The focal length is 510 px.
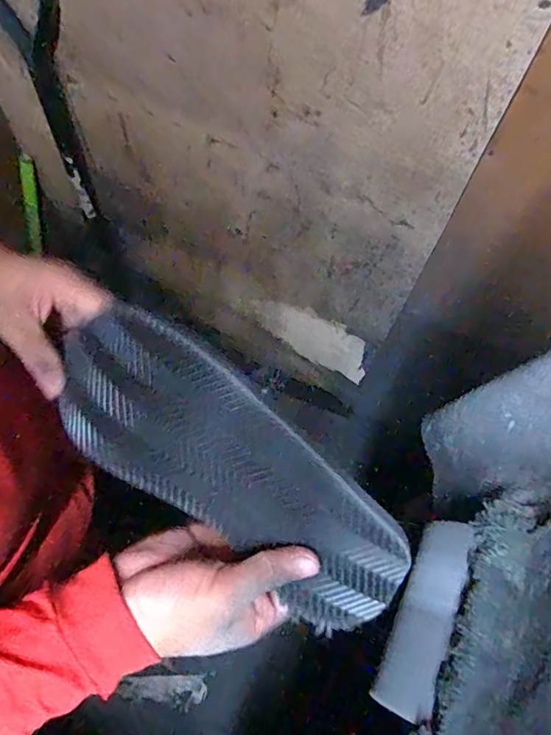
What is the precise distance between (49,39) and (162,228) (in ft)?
1.140

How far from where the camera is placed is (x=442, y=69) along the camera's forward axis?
0.535 m

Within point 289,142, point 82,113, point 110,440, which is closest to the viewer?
point 110,440

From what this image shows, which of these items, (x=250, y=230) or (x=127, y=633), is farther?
(x=250, y=230)

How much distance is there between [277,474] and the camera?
31.8 cm

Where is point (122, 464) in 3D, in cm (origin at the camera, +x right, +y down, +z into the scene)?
(-10.3, 6.5, 34.1)

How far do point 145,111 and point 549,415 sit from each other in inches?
27.49

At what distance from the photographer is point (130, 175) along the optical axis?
0.879 m

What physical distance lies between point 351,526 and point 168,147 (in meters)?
0.689

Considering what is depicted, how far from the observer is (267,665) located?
975 millimetres

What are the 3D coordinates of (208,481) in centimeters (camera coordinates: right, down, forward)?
(-4.3, 7.4, 32.8)

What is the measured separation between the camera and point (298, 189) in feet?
2.479

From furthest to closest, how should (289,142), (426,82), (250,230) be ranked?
(250,230) > (289,142) > (426,82)

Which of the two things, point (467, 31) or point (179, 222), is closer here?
point (467, 31)

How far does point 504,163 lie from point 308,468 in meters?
0.491

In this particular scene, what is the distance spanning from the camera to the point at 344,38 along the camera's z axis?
543 mm

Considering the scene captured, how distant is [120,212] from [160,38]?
0.381 meters

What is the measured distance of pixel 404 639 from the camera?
10.81 inches

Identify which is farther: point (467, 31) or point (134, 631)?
point (467, 31)

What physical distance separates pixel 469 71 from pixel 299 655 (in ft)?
3.293

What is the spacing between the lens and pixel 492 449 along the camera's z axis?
1.136 feet

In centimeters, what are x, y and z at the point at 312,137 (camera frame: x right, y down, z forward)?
(4.9, -30.3, 66.5)

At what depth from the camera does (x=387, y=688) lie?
0.264 metres
